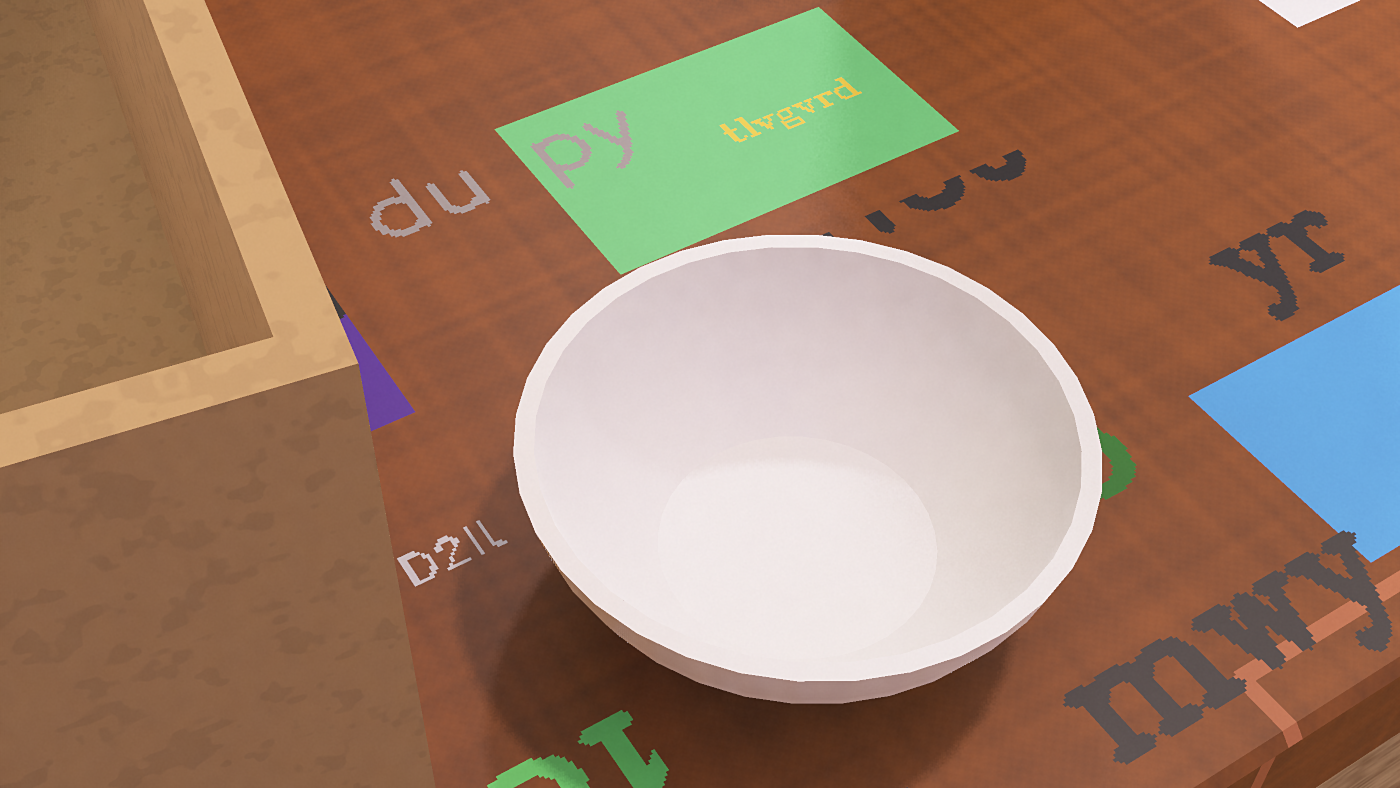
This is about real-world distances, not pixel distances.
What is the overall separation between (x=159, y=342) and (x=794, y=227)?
118 millimetres

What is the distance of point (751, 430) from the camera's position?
30.0cm

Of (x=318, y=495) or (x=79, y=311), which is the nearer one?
(x=318, y=495)

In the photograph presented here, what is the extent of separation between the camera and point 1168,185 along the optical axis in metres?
0.35

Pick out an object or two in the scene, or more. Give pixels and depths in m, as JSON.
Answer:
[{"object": "bowl", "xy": [807, 466], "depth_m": 0.296}]

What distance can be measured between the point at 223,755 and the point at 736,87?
0.22 m

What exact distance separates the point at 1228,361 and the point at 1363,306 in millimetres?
31

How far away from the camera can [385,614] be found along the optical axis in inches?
6.97

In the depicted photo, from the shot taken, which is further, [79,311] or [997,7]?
[997,7]

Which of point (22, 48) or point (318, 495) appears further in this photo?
point (22, 48)

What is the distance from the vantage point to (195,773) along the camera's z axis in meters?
0.18

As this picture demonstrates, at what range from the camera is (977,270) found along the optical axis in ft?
1.10

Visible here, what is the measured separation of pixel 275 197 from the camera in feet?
0.54

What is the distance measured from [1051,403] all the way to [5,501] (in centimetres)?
17.1

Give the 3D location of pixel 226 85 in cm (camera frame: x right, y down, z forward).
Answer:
(-4.7, -3.0, 17.6)

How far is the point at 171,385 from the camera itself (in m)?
0.15

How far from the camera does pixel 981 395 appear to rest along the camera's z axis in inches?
11.38

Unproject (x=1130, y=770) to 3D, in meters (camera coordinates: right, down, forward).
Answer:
(0.063, 0.055, 0.263)
